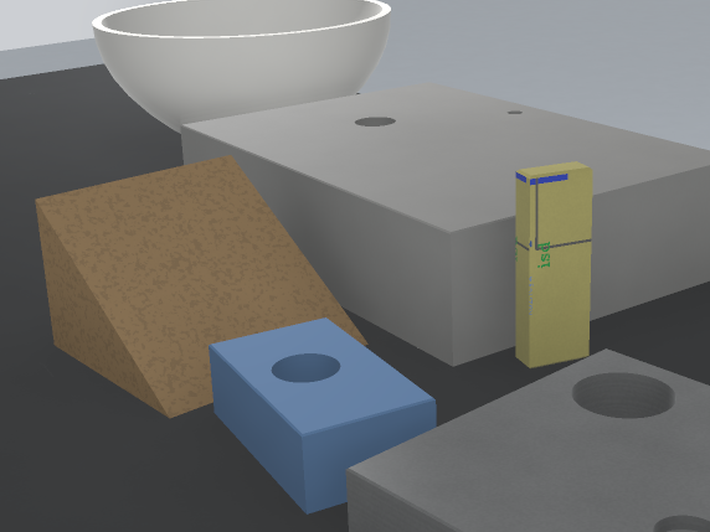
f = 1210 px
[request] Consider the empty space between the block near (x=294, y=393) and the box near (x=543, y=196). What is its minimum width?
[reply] 5.6 cm
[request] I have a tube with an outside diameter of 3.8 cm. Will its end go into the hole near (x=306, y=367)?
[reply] no
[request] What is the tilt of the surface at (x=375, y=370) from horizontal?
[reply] 0°
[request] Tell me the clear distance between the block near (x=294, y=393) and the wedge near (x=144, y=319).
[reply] 0.6 cm
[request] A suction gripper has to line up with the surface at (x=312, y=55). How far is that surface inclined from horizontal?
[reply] 76°
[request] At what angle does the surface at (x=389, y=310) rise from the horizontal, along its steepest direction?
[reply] 90°
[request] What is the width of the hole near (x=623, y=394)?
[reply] 2.7 cm
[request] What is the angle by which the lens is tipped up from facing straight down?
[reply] 70°
